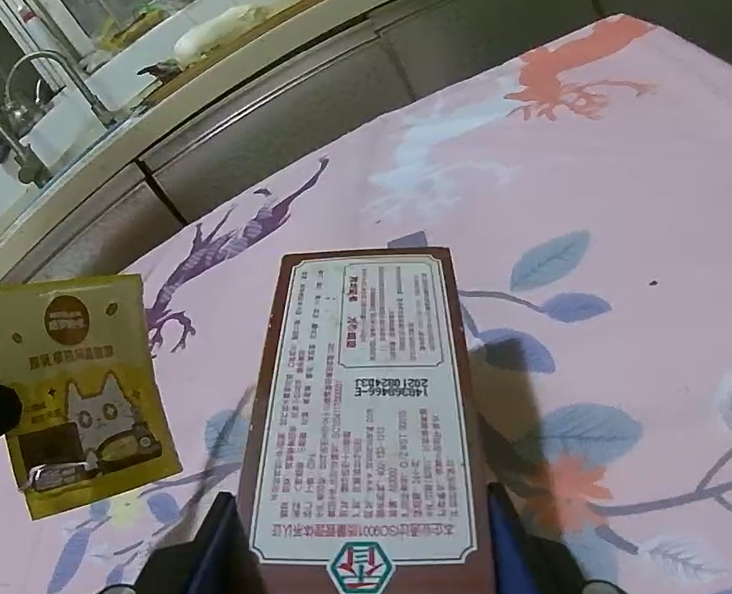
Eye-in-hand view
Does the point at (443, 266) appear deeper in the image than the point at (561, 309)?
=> No.
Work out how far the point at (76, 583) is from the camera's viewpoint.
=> Around 22 centimeters.
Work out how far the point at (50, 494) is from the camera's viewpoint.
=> Around 17 centimeters.
